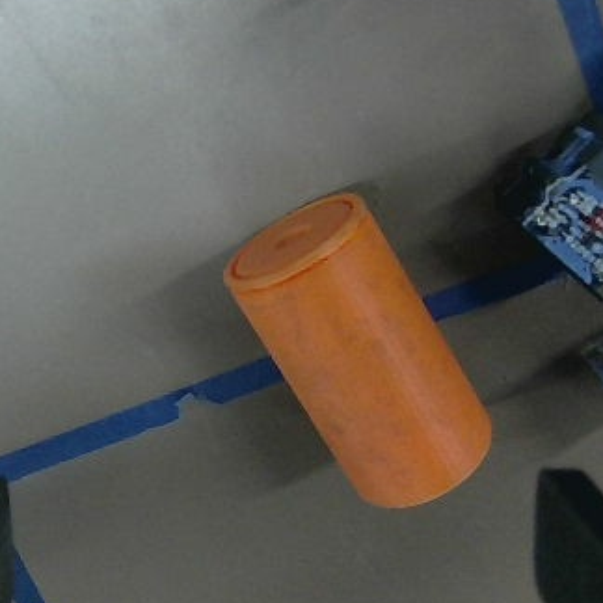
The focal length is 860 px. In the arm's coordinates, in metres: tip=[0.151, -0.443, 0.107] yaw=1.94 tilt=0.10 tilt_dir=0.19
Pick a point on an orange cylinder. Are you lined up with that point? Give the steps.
Orange cylinder: pixel (328, 296)
Where the gripper would land: (249, 330)
Gap right in the image ≈ 0.021 m
Gap up in the image ≈ 0.012 m
Image right, in the arm's axes = (cos(yaw), sin(yaw)) = (cos(1.94), sin(1.94)) = (-0.361, 0.933)
Image up, in the arm's axes = (-sin(yaw), cos(yaw)) = (-0.933, -0.361)
Move = gap right × image right + gap up × image up = 0.021 × (-0.361, 0.933) + 0.012 × (-0.933, -0.361) = (-0.019, 0.015) m
Target = tip + move = (0.151, -0.443) + (-0.019, 0.015) = (0.132, -0.428) m
Length of the move = √((-0.019)² + 0.015²) = 0.024 m
Lined up (within 0.02 m)? 0.024 ≥ 0.02, so no
